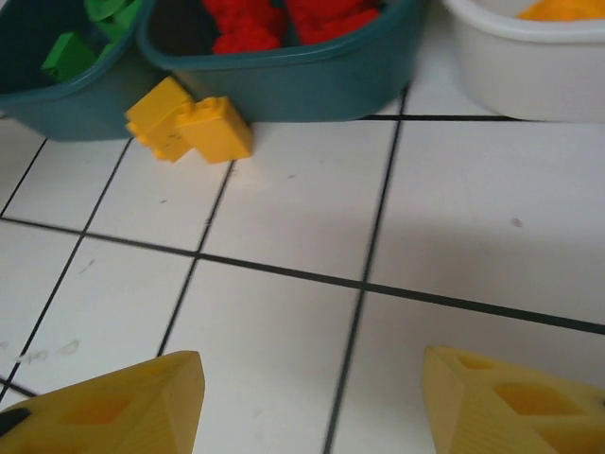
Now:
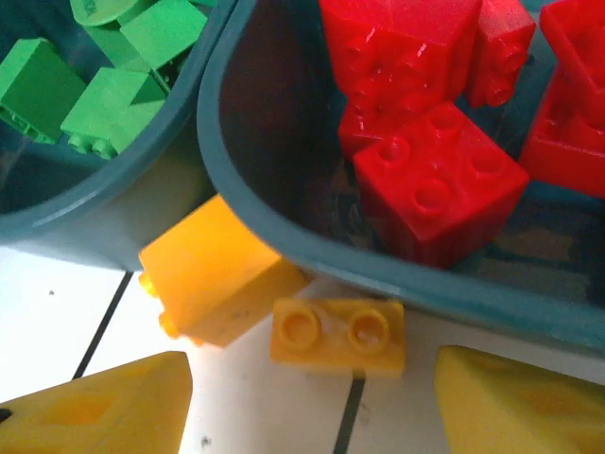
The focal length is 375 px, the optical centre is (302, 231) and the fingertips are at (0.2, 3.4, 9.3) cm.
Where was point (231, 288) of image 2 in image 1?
[165, 115]
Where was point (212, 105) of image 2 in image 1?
[144, 26]
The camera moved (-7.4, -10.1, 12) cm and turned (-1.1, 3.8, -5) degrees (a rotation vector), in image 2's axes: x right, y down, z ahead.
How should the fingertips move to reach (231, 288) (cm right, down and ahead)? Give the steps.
Match in image 1: (165, 115)
Lens distortion: small
With the camera's turn undone = (165, 115) rotated by (1.1, -3.8, 5) degrees = (147, 91)
Parallax in y = 91 - 288 = -197 px
Pixels from centre = 91 - 231 = -140 px
Depth = (focal length · move down - pixels from centre · move ahead) / parallax = (375 · (-10.1) - (-140) · 12) / (-197) = (-3787.5 - (-1680)) / (-197) = -2107.5 / (-197) = 10.7 cm
Right of the camera = (x - centre x) · depth / focal length = (231 - 302) · 10.7 / 375 = -2.0 cm
Down from the camera = (y - centre y) · depth / focal length = (288 - 231) · 10.7 / 375 = 1.6 cm
From the fingertips = (right, down, depth) - fingertips = (-2.0, 1.6, 10.7) - (0.2, 3.4, 9.3) = (-2.2, -1.8, 1.4) cm
Is that point where the fingertips would close? no
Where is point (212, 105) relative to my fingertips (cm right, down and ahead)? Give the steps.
Match in image 1: (144, 26)
Lens distortion: too large to triangulate
Depth ≈ 8.5 cm
Right of the camera = (x - centre x) · depth / focal length = (212 - 302) · 8.5 / 375 = -2.0 cm
Down from the camera = (y - centre y) · depth / focal length = (105 - 231) · 8.5 / 375 = -2.9 cm
From the fingertips = (right, down, depth) - fingertips = (-2.0, -2.9, 8.5) - (0.2, 3.4, 9.3) = (-2.2, -6.3, -0.8) cm
Is that point where the fingertips would close? no
